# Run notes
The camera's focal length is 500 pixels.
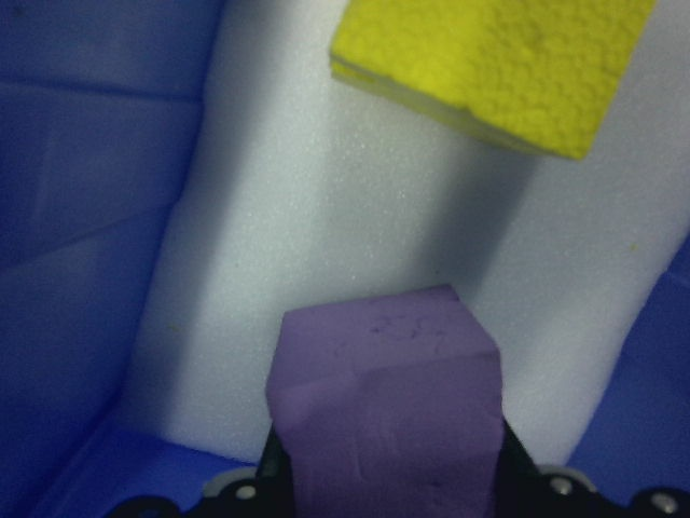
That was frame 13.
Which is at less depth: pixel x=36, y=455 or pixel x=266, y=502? pixel x=266, y=502
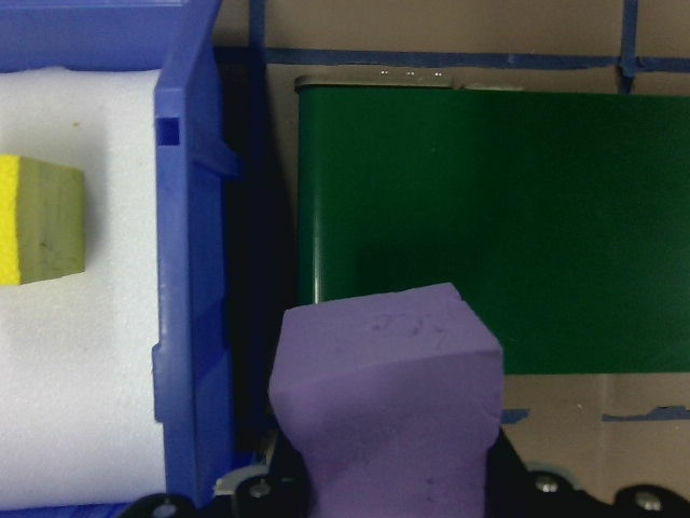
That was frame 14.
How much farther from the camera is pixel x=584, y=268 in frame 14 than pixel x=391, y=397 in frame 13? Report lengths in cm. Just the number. 14.5
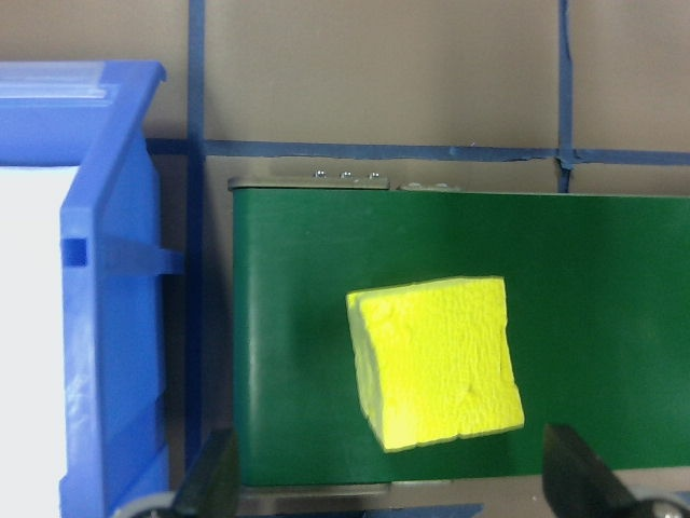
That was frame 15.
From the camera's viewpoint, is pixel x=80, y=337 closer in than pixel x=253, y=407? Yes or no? Yes.
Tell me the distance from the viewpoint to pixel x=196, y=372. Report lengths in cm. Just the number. 30.9
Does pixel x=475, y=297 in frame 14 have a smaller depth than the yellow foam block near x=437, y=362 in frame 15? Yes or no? No.
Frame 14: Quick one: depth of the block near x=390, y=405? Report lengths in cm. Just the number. 12.9
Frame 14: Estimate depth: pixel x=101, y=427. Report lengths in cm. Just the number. 29.7
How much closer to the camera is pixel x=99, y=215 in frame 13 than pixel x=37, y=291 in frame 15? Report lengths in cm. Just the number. 15.5
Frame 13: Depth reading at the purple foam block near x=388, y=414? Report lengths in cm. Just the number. 12.1
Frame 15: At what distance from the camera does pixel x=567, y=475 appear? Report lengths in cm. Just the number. 12.4
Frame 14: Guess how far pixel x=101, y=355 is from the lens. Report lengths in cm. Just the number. 29.5
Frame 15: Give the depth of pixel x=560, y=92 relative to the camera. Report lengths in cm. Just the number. 33.4
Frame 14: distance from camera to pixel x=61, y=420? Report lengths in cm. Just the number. 29.6
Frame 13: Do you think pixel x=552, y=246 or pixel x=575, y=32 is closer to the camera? pixel x=575, y=32
